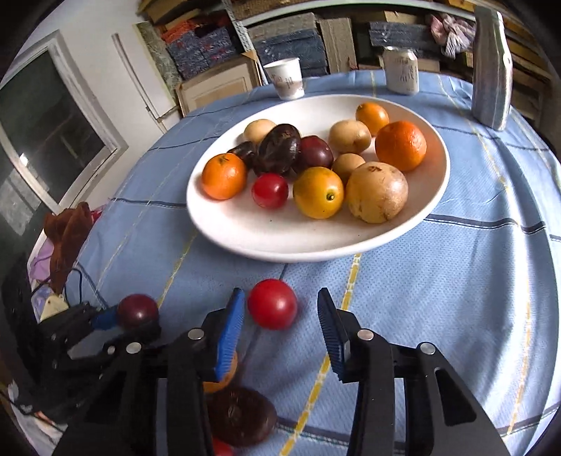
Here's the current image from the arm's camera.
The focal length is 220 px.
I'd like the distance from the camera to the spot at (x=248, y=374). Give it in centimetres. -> Looks like 12.1 centimetres.
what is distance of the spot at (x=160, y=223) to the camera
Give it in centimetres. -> 25.0 centimetres or so.
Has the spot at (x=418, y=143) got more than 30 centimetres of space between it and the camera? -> no
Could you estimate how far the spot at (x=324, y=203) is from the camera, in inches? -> Estimated at 5.5 inches.
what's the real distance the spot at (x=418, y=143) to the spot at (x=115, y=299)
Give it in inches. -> Roughly 14.0 inches in a straight line.
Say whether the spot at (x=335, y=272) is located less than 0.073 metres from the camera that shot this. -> no
